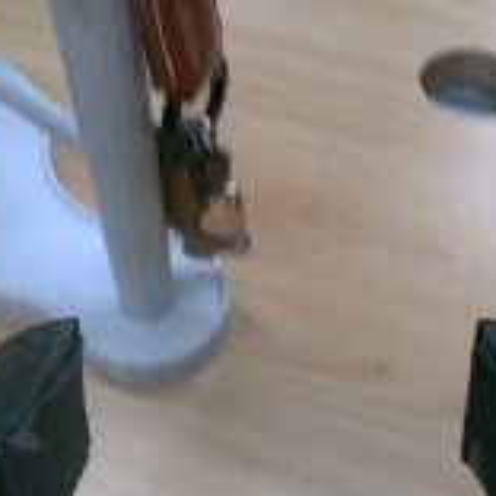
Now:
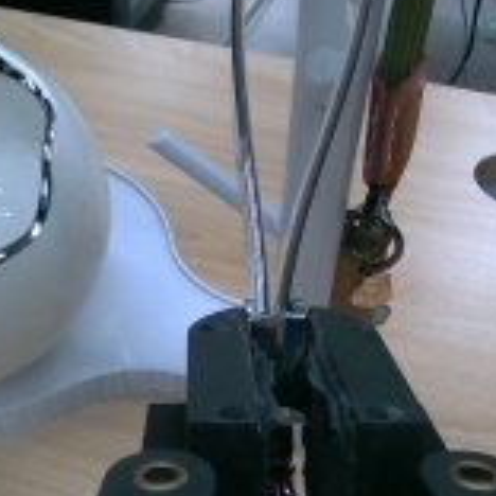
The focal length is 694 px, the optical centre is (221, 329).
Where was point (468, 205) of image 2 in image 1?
[404, 112]
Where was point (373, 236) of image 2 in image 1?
[194, 155]
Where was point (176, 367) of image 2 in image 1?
[21, 293]
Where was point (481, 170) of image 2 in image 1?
[433, 70]
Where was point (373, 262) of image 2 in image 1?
[207, 185]
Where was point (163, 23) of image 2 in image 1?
out of view
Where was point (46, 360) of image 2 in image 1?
out of view
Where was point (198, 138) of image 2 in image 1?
hidden
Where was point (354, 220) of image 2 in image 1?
[167, 137]
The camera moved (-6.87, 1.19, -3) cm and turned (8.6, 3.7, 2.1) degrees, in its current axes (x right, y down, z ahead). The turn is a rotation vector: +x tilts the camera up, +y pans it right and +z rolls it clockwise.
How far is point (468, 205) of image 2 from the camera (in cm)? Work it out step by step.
Match in image 1: (404, 112)
Lens distortion: small
Without the rotation = (404, 112) rotated by (-8.6, -3.7, -2.1) degrees = (346, 219)
Shift in x = 346 - 468 = -122 px
Pixels from centre = 346 - 221 = 125 px
Depth = (focal length × move right - pixels from centre × move ahead) / shift = (694 × (-6.87) - 125 × (-3)) / (-122) = (-4767.78 - (-375)) / (-122) = -4392.78 / (-122) = 36.0 cm
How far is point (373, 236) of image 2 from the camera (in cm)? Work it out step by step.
Match in image 1: (194, 155)
Lens distortion: small
Without the rotation = (194, 155) rotated by (-8.6, -3.7, -2.1) degrees = (146, 264)
Shift in x = 146 - 373 = -227 px
Pixels from centre = 146 - 221 = -75 px
Depth = (focal length × move right - pixels from centre × move ahead) / shift = (694 × (-6.87) - (-75) × (-3)) / (-227) = (-4767.78 - 225) / (-227) = -4992.78 / (-227) = 22.0 cm
